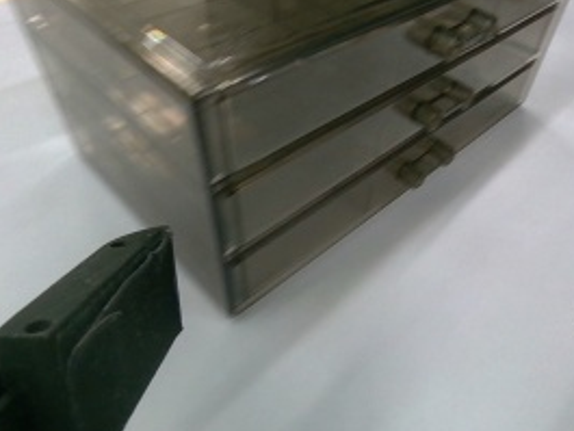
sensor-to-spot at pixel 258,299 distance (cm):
19.5
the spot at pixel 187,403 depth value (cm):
16.8
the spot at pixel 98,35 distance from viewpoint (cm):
14.8
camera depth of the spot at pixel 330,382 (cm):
17.2
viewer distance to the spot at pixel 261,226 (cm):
16.5
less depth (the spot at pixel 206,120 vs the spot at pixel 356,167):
spot at pixel 206,120
